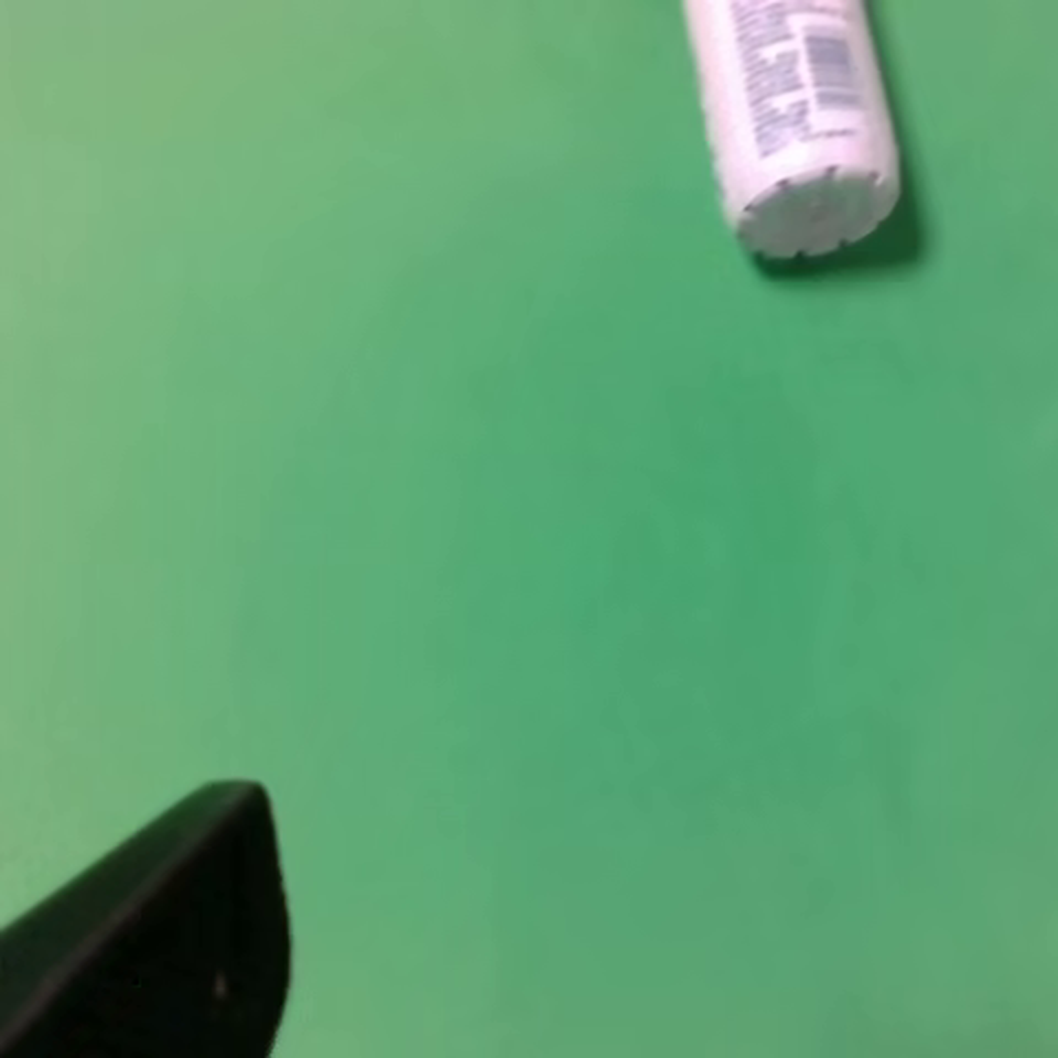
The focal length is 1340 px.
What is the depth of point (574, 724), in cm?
34.0
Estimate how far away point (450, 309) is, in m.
0.360
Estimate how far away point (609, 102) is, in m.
0.374
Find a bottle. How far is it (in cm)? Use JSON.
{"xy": [790, 76], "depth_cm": 33.1}
